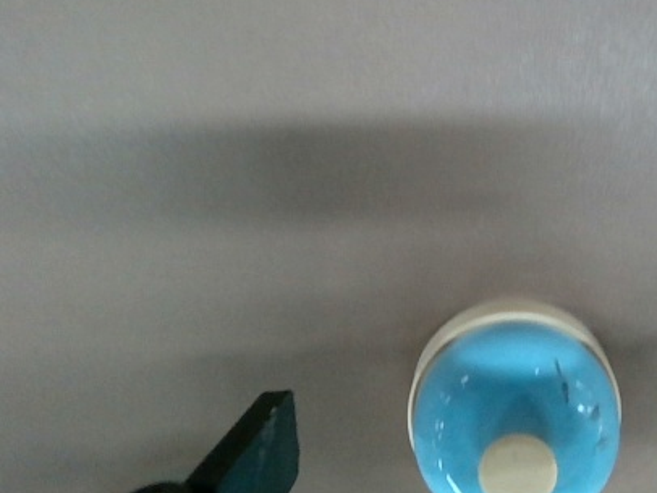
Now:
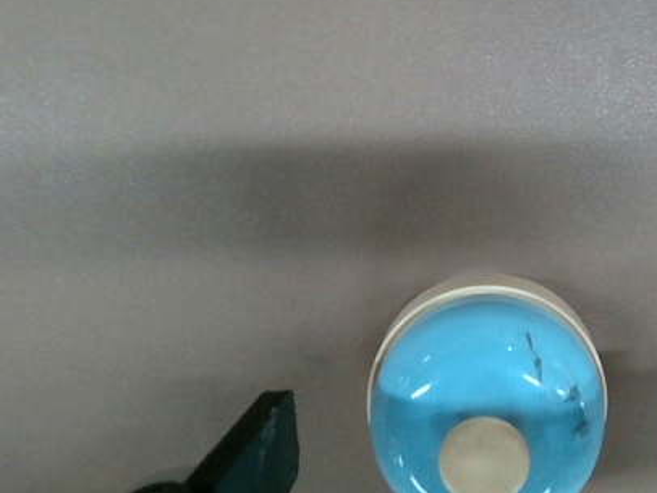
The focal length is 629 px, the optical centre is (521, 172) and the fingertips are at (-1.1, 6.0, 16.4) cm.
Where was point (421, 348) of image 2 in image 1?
[459, 369]
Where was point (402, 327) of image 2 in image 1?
[441, 348]
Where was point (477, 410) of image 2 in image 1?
[512, 427]
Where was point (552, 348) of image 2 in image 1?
[576, 371]
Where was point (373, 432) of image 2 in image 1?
[414, 441]
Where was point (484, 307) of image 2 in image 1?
[516, 334]
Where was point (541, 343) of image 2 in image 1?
[567, 367]
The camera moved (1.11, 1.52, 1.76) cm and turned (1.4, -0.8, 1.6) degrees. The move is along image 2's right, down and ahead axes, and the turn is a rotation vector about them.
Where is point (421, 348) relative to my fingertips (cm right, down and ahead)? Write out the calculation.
Same point in image 1: (459, 369)
Lens distortion: small
Without the rotation = (459, 369) rotated by (-1.4, 0.8, -1.6) degrees = (473, 387)
Parallax in x = 473 − 421 = 52 px
Pixels from centre = 473 − 521 = -48 px
Depth = (focal length × move right − pixels from centre × move ahead) / parallax = (629 × 1.11 − (-48) × 1.76) / 52 = (698.19 − (-84.48)) / 52 = 782.67 / 52 = 15.1 cm
Right of the camera = (x − centre x) × depth / focal length = (421 − 521) × 15.1 / 629 = -2.4 cm
Down from the camera = (y − centre y) × depth / focal length = (348 − 172) × 15.1 / 629 = 4.2 cm
From the fingertips = (right, down, depth) − fingertips = (-2.4, 4.2, 15.1) − (-1.1, 6.0, 16.4) = (-1.3, -1.8, -1.3) cm
Between the fingers? no
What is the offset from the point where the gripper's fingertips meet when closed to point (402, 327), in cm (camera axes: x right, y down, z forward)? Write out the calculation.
Same point in image 1: (441, 348)
Lens distortion: small
Without the rotation = (441, 348) rotated by (-1.4, 0.8, -1.6) degrees = (455, 366)
Parallax in x = 455 − 402 = 53 px
Pixels from centre = 455 − 521 = -66 px
Depth = (focal length × move right − pixels from centre × move ahead) / parallax = (629 × 1.11 − (-66) × 1.76) / 53 = (698.19 − (-116.16)) / 53 = 814.35 / 53 = 15.4 cm
Right of the camera = (x − centre x) × depth / focal length = (402 − 521) × 15.4 / 629 = -2.9 cm
Down from the camera = (y − centre y) × depth / focal length = (327 − 172) × 15.4 / 629 = 3.8 cm
From the fingertips = (right, down, depth) − fingertips = (-2.9, 3.8, 15.4) − (-1.1, 6.0, 16.4) = (-1.8, -2.2, -1.0) cm
Between the fingers? no
